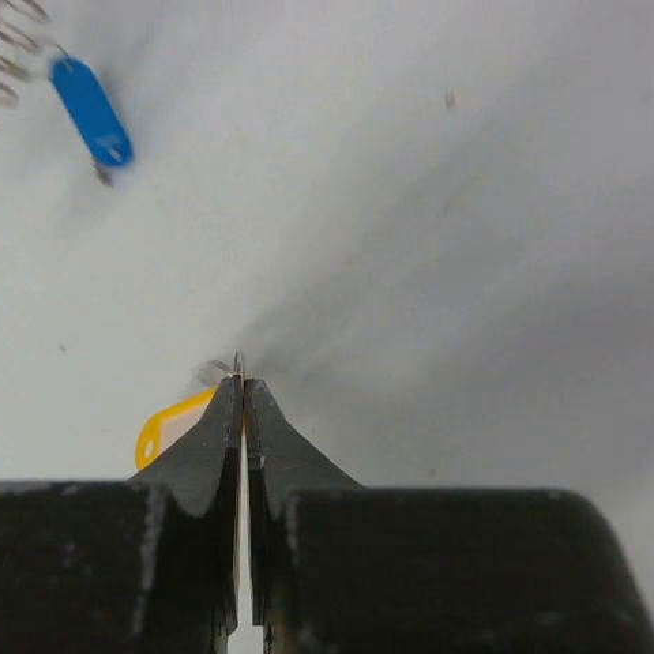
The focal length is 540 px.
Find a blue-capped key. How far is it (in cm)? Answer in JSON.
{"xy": [76, 85], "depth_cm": 20.9}
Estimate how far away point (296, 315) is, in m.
0.198
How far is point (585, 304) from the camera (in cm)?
16.6
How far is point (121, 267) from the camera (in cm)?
22.6
